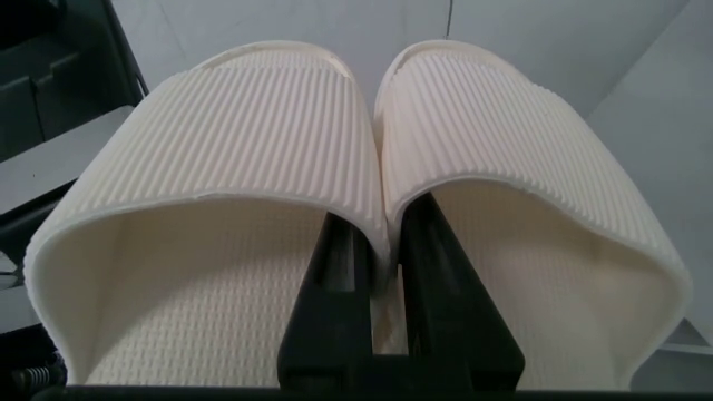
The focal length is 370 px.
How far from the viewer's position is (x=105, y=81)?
364 millimetres

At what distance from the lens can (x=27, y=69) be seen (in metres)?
0.365

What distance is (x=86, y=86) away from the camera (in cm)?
36.2

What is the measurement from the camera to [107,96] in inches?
14.16

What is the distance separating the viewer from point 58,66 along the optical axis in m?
0.367

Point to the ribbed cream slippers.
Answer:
[256, 123]

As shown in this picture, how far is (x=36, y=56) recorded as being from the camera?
14.49 inches
